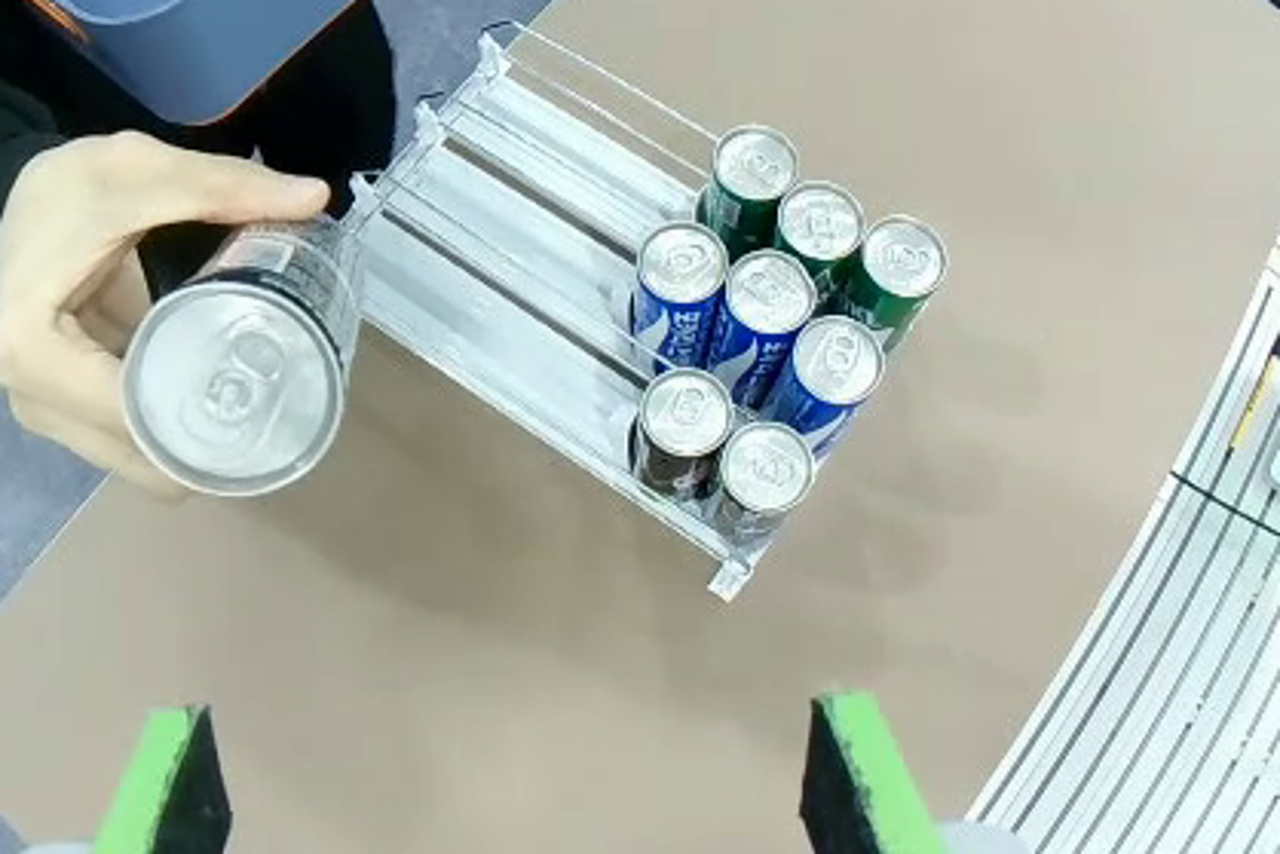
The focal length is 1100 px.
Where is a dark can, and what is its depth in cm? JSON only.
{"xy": [684, 417], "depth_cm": 60.2}
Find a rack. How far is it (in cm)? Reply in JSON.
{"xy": [506, 224], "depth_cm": 78.0}
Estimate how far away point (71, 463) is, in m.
1.684
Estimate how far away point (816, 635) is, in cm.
67.9
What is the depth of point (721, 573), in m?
0.674
